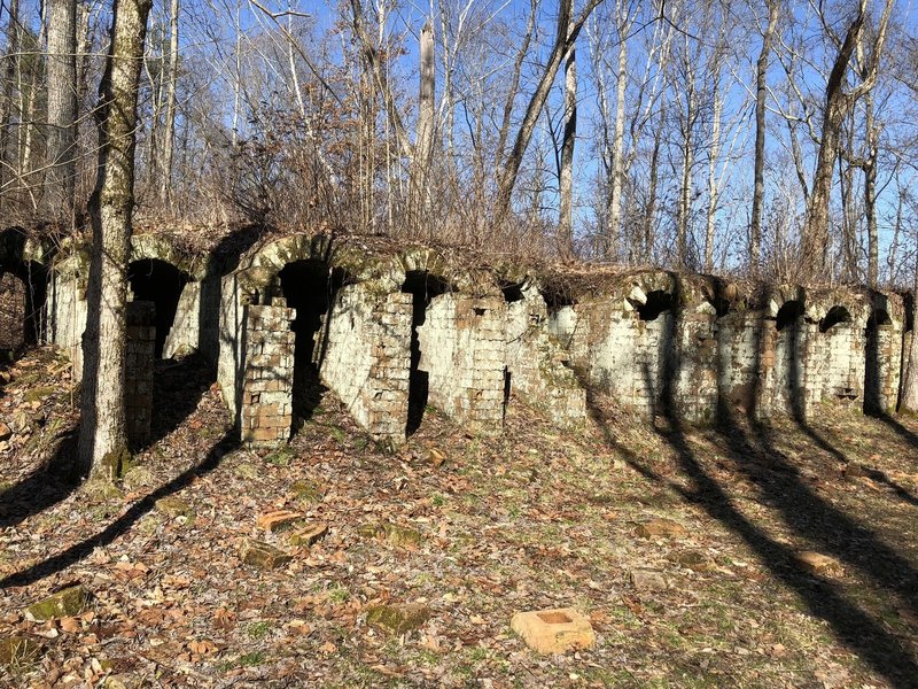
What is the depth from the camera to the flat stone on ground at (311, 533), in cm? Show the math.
Edge pixels: (290, 542), (328, 527)
Real size parallel to the image plane ≈ 39.6 cm
Size in the image = sqrt((328 - 290)^2 + (542 - 527)^2) = 41 px
Focal length ≈ 680 px
Depth = focal length * real size / size in the image = 680 * 39.6 / 41 = 656.8 cm
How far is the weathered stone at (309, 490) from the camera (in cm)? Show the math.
Edge pixels: (290, 488), (324, 492)
Real size parallel to the image plane ≈ 38.3 cm
Size in the image = sqrt((324 - 290)^2 + (492 - 488)^2) = 34 px
Depth = focal length * real size / size in the image = 680 * 38.3 / 34 = 766.0 cm
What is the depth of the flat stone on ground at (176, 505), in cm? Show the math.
Edge pixels: (155, 507), (191, 507)
Real size parallel to the image plane ≈ 37.1 cm
Size in the image = 191 - 155 = 36 px
Depth = focal length * real size / size in the image = 680 * 37.1 / 36 = 700.8 cm
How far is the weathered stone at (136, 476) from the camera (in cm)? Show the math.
Edge pixels: (122, 480), (154, 479)
Real size parallel to the image plane ≈ 34.3 cm
Size in the image = sqrt((154 - 122)^2 + (480 - 479)^2) = 32 px
Depth = focal length * real size / size in the image = 680 * 34.3 / 32 = 728.9 cm
